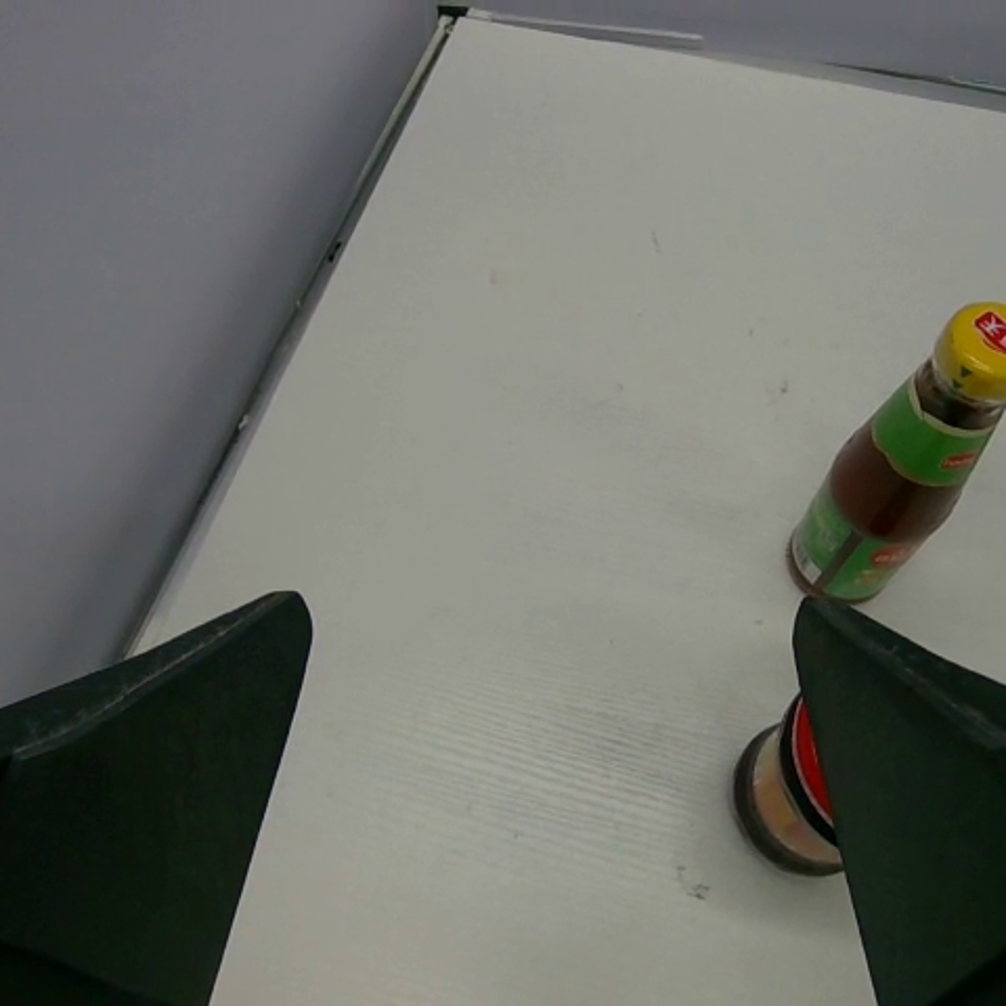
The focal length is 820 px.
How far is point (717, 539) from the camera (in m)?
0.432
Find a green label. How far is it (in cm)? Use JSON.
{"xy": [929, 451], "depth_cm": 28.7}
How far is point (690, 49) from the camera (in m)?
0.626
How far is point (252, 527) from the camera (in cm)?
43.3
